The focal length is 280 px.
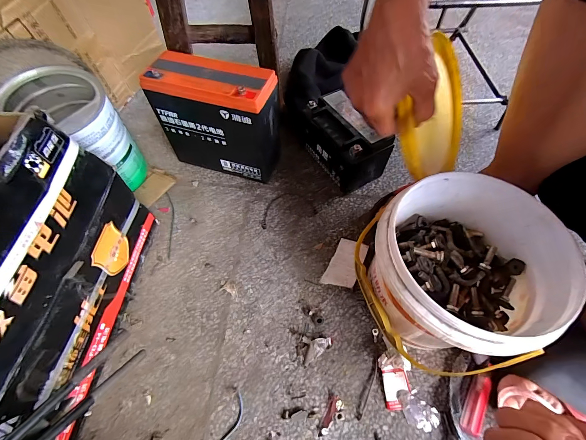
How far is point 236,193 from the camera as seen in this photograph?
0.490 meters

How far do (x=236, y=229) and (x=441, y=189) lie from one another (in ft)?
0.981

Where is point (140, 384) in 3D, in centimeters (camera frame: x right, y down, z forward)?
(-18.8, 20.2, 34.2)

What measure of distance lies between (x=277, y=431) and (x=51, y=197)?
34.4cm

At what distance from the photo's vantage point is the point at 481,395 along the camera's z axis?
31.5 centimetres

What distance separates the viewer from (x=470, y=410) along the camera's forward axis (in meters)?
0.311

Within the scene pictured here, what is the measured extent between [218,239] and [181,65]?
0.261 metres

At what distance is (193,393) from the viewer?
0.338 m

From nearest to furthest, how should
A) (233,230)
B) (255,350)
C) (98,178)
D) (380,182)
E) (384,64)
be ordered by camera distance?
(384,64), (98,178), (255,350), (233,230), (380,182)

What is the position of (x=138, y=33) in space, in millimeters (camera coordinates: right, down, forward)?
(-291, -350, 521)

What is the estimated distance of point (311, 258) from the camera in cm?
42.8

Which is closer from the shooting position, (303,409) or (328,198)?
(303,409)

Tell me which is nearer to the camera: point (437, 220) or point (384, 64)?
point (384, 64)

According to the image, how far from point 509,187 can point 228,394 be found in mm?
392

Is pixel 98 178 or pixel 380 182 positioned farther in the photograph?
pixel 380 182

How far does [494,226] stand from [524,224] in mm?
32

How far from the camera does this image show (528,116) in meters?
0.260

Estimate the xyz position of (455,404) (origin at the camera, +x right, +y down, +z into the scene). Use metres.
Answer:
(0.189, 0.214, 0.322)

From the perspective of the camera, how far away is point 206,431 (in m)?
0.318

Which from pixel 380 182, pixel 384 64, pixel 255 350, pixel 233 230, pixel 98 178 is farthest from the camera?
pixel 380 182

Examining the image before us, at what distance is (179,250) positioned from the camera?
17.11 inches

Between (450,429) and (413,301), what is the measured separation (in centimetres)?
19.6

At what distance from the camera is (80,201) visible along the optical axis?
29.8 centimetres
